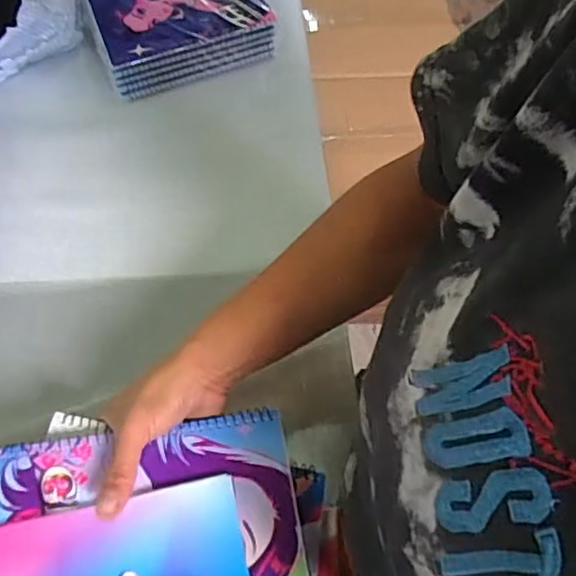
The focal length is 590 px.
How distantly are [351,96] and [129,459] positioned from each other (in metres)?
0.931

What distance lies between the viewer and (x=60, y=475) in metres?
0.400

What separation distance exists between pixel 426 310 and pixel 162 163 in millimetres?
406

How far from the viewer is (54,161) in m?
0.598

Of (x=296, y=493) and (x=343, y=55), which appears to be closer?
(x=296, y=493)

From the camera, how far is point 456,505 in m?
0.234

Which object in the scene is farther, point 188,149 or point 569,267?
point 188,149

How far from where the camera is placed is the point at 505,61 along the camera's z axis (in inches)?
10.81

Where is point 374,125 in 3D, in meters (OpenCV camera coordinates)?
(0.161, -0.309, 1.093)

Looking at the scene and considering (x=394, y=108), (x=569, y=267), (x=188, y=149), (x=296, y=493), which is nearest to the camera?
(x=569, y=267)

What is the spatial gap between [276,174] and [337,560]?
349 millimetres

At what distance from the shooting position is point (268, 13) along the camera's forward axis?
0.645 meters

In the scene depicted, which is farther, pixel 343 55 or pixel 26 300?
pixel 343 55

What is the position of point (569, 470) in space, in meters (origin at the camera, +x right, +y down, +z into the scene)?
(0.087, 0.055, 0.202)

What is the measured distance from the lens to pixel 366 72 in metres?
1.173

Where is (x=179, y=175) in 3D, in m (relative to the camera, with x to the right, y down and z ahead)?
(-0.114, -0.119, 0.595)

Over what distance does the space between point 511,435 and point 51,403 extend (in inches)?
15.53

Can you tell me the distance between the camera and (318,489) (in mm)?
429

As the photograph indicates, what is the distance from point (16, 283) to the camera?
542 millimetres

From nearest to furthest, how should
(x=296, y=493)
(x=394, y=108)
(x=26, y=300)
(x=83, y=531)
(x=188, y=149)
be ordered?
(x=83, y=531) → (x=296, y=493) → (x=26, y=300) → (x=188, y=149) → (x=394, y=108)

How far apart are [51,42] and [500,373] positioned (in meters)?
0.623

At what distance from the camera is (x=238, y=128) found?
61.7 cm

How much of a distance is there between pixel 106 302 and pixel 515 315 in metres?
0.406
